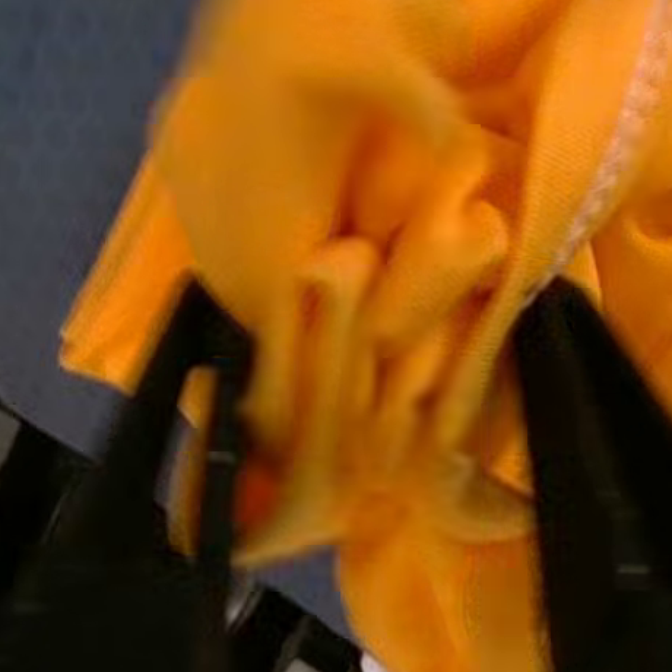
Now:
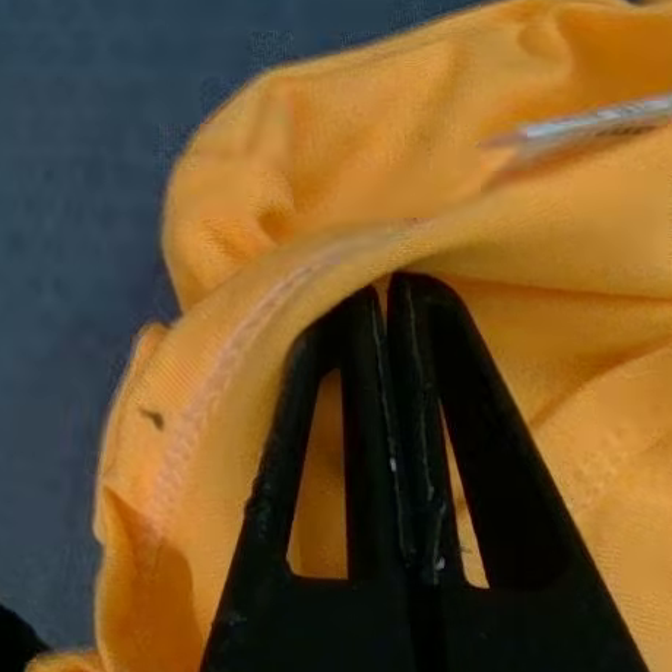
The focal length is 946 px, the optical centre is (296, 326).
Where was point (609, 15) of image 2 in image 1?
out of view
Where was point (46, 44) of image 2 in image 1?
out of view
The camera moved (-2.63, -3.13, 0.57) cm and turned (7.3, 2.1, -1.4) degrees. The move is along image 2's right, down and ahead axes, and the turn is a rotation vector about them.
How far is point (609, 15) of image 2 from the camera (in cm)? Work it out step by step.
Match in image 1: out of view, so can't triangulate
Depth ≈ 13.7 cm
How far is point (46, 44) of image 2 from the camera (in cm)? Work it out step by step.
Match in image 1: out of view, so can't triangulate
Depth ≈ 16.4 cm
